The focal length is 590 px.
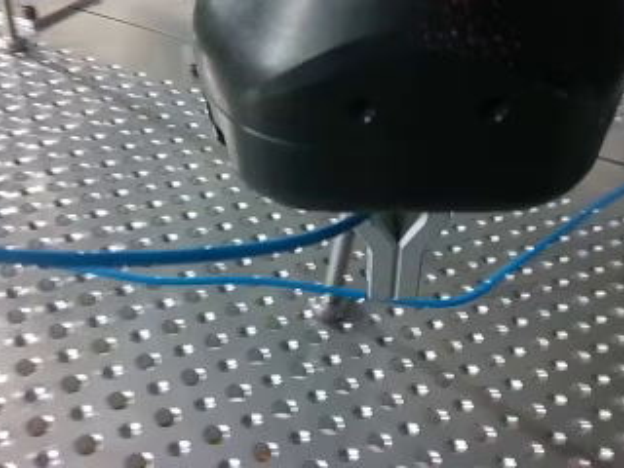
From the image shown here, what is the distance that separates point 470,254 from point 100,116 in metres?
0.241

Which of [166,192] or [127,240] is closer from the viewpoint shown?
[127,240]

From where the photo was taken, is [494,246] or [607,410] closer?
[607,410]

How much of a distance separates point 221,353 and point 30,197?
5.49 inches

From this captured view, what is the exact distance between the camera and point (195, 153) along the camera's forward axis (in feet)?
1.182

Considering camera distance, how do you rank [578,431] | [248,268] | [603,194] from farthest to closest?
1. [603,194]
2. [248,268]
3. [578,431]

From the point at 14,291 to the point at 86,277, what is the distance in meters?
0.029

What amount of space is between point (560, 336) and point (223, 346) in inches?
6.50

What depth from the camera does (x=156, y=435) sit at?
222 mm

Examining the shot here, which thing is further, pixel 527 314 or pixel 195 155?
pixel 195 155

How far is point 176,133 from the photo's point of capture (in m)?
0.375

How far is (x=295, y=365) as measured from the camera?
25.3 centimetres

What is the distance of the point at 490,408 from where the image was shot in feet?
0.812

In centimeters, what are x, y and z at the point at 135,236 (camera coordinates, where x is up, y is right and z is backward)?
(-0.2, -8.7, -30.0)

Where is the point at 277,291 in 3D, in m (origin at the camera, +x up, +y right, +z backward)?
(-0.028, -0.016, -0.283)

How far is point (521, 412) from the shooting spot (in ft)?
0.815

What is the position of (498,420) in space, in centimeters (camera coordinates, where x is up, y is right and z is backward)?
(-7.9, 7.8, -24.4)

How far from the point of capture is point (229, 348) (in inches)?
10.08

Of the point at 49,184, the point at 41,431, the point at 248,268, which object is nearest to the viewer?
the point at 41,431

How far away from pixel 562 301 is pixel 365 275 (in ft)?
0.345

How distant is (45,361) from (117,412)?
0.039 m

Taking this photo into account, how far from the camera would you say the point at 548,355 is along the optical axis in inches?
10.77

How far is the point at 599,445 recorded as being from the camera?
0.787ft
